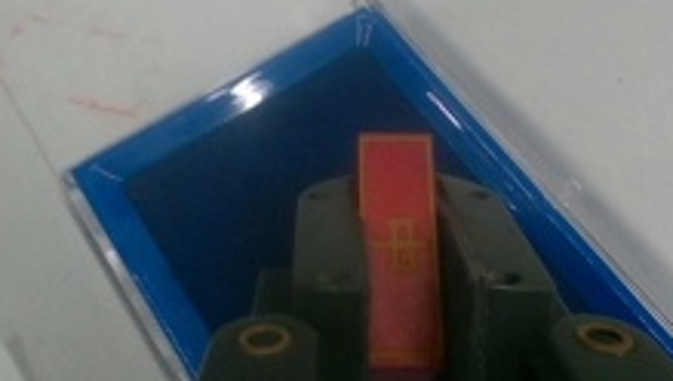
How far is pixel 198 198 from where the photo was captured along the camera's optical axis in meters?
0.145

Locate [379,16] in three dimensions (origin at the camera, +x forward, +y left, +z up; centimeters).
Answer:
(16.3, -1.0, 4.2)

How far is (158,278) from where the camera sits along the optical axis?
138mm

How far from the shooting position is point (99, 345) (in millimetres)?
147

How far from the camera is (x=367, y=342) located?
0.259ft

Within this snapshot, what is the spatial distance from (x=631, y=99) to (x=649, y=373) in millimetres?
126

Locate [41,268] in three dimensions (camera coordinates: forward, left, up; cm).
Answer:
(15.5, 6.9, -1.8)

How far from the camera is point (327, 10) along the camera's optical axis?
0.187 meters

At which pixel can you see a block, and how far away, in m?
(397, 268), 0.092 m

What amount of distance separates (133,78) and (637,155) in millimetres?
131

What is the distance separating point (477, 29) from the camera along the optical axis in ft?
0.604

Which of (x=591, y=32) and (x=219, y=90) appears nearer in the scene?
(x=219, y=90)

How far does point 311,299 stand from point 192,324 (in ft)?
0.208

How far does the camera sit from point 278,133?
0.500 feet

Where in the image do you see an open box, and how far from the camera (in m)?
[149,155], 0.149 m

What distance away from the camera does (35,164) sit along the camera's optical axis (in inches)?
6.56

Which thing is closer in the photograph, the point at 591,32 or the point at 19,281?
the point at 19,281

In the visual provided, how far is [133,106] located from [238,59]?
0.030 meters
